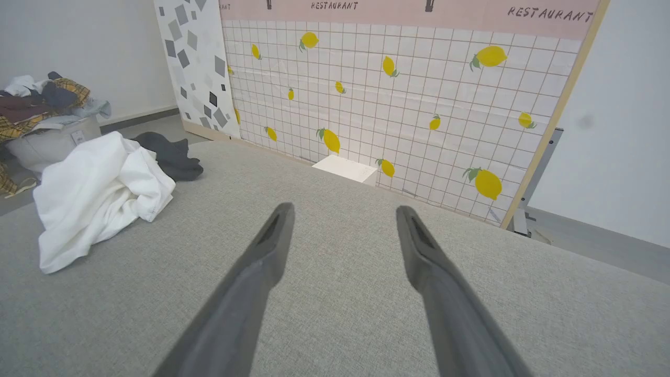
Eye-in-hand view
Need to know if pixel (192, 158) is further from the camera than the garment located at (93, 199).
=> yes
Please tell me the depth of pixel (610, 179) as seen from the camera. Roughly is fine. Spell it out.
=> seven hundred seventy-one millimetres
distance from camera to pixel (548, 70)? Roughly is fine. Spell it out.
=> six hundred nineteen millimetres
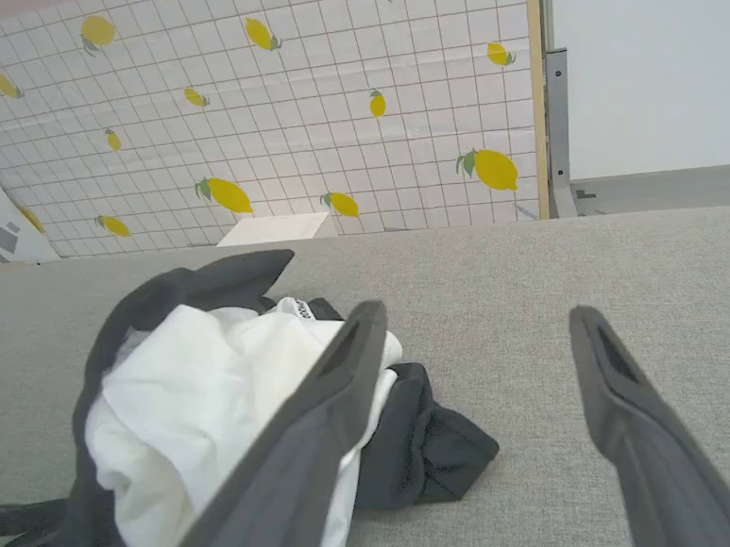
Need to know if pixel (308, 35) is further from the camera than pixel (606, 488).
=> yes
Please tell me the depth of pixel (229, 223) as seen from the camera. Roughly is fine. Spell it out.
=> one thousand one hundred fifty-seven millimetres
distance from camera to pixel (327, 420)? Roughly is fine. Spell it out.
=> eighty-three millimetres
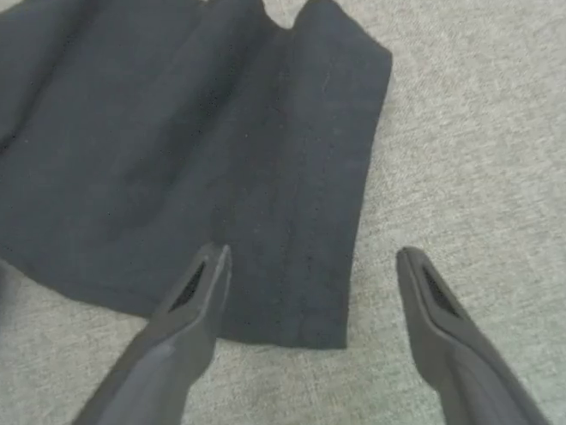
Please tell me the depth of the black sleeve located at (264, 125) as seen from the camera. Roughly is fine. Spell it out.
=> one hundred fifty-one millimetres
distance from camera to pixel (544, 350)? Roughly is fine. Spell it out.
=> one hundred fifteen millimetres
